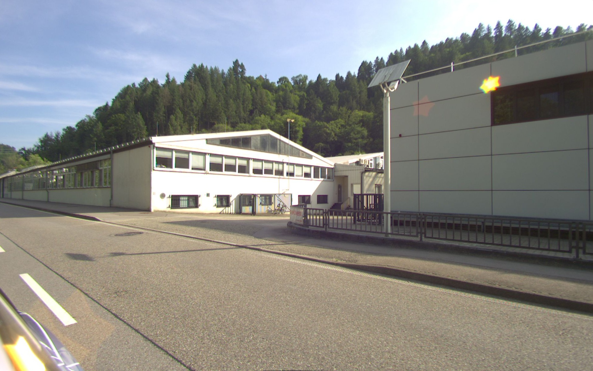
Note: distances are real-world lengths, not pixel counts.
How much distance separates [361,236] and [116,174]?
19.3 meters

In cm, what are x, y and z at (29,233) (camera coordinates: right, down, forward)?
(-895, 164, 1053)

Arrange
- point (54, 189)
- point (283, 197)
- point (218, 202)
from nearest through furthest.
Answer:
point (218, 202), point (283, 197), point (54, 189)

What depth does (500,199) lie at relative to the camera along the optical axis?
1268 cm

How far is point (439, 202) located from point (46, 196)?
43.0 m

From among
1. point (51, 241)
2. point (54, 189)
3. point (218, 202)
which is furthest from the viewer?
point (54, 189)

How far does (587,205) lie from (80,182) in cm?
3445

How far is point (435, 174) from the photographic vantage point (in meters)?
14.4

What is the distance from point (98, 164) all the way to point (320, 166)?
1972 centimetres

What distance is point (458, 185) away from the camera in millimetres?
13718

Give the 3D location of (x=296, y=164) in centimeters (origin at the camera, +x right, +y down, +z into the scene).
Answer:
(46, -176, 2886)

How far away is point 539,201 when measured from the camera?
39.0 feet

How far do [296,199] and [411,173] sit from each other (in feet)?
48.7

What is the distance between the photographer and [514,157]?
40.7 ft

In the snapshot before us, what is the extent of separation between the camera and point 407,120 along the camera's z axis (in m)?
15.3

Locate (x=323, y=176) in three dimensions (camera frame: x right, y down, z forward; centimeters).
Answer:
(346, -84, 3374)

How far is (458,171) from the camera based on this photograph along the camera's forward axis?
45.1 feet

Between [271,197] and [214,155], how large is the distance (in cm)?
641

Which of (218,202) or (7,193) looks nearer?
(218,202)

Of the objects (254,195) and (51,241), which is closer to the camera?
(51,241)

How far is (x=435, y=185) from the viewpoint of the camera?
14.4 m

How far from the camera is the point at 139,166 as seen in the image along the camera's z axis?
19.7m

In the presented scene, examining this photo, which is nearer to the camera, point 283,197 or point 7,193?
point 283,197
